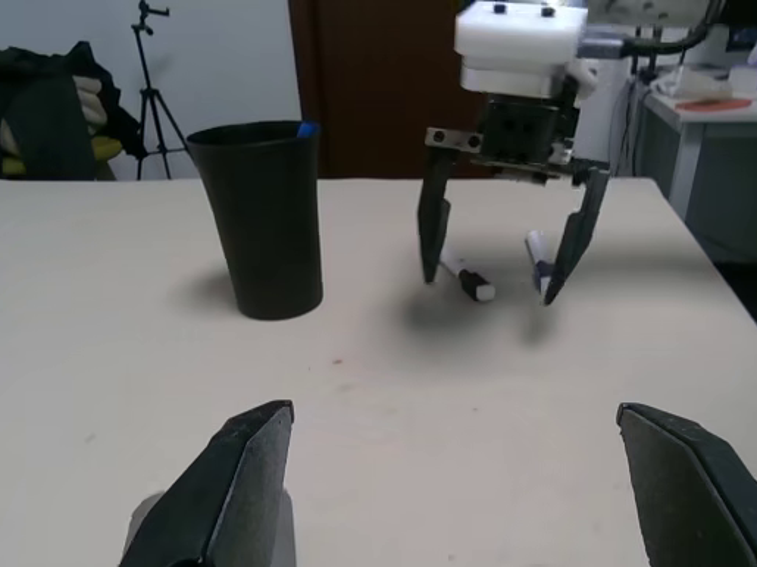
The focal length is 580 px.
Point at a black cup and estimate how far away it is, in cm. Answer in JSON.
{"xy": [257, 168], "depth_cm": 32.5}
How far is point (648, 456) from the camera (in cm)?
10.5
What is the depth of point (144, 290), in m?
0.443
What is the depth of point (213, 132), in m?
0.373
